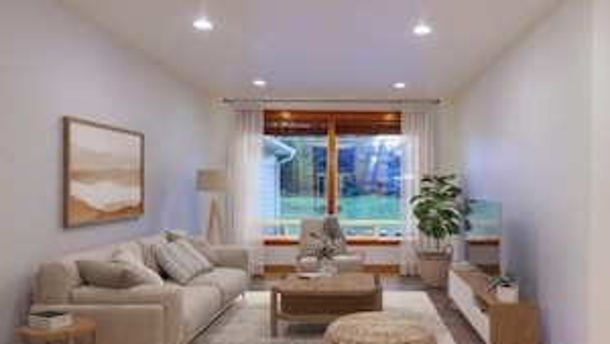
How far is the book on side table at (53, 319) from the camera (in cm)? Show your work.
Endpoints: (28, 320), (72, 320)
Physical span ≈ 27.8 cm
Span in pixels = 72 - 28 = 44 px
Focal length ≈ 490 px
Depth = focal length × physical span / span in pixels = 490 × 27.8 / 44 = 309.6 cm
